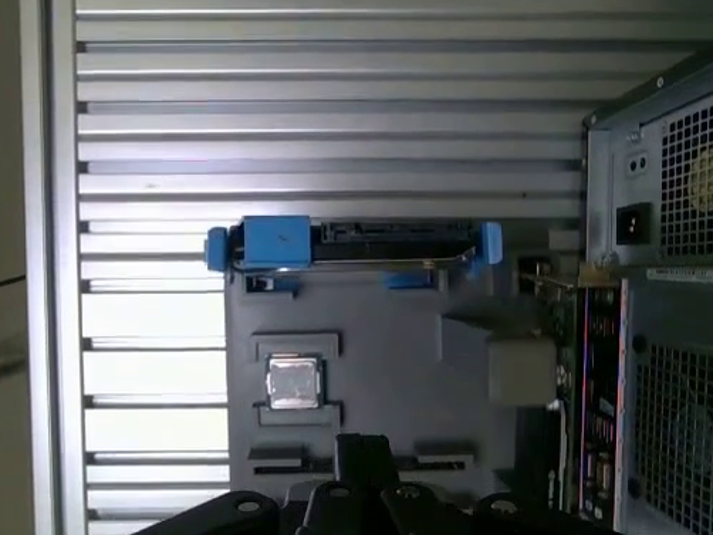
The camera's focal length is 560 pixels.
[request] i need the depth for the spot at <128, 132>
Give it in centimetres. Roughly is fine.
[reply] Roughly 37 centimetres.
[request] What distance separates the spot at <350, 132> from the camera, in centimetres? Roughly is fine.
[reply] Roughly 38 centimetres.
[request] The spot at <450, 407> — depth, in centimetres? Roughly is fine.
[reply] Roughly 37 centimetres.
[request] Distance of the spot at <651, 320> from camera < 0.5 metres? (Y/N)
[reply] Y.
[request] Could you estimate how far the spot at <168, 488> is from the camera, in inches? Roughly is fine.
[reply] Roughly 14 inches.
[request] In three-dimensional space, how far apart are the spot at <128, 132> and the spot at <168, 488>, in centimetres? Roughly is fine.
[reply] Roughly 24 centimetres.
